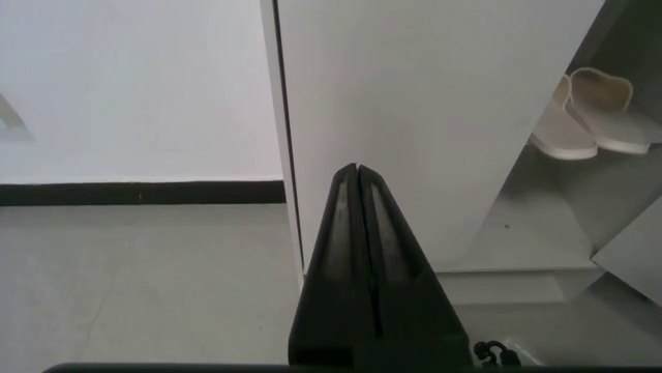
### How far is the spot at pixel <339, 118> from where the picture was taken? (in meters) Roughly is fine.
The spot at pixel <339, 118> sits about 0.31 meters away.

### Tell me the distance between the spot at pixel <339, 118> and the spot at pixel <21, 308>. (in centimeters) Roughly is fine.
Straight line: 74 centimeters.

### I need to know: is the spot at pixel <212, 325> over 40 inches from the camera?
No.

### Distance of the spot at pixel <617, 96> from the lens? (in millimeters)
The depth is 460 millimeters.

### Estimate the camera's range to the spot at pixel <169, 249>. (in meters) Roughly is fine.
0.73 meters from the camera.

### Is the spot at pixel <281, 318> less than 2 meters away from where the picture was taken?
Yes.

